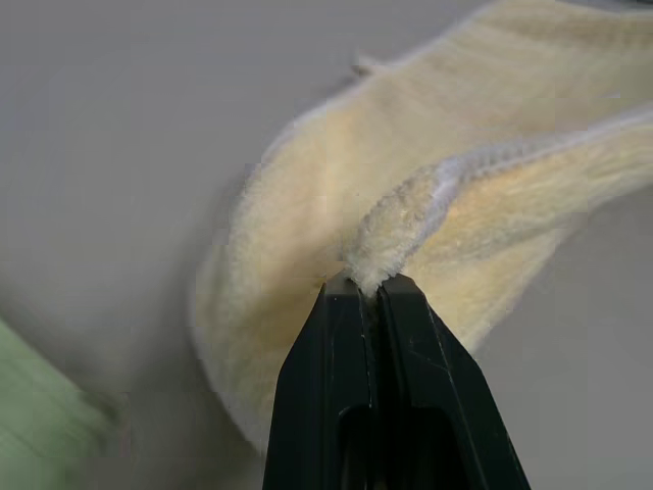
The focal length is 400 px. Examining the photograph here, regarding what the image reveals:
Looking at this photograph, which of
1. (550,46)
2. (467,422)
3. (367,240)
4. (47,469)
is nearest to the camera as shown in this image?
(467,422)

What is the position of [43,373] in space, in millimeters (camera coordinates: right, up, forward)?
(-102, -45, 143)

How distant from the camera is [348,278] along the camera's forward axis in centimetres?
8.1

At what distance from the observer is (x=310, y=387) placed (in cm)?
6.1

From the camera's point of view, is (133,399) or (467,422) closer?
(467,422)

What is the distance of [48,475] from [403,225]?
14.2 cm

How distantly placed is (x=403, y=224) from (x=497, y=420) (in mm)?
42

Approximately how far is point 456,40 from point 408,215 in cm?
23.2

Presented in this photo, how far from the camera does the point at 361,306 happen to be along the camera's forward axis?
75 mm

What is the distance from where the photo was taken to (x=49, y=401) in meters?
0.139

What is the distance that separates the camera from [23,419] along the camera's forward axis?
13.2 centimetres

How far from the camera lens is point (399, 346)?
0.066m

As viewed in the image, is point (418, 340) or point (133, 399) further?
point (133, 399)

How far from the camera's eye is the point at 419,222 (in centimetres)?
8.7

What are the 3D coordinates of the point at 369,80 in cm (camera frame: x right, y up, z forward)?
(2.7, 10.4, 25.1)

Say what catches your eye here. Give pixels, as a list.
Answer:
- towel [481, 184]

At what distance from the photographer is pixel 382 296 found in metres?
0.076

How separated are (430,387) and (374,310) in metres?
0.021
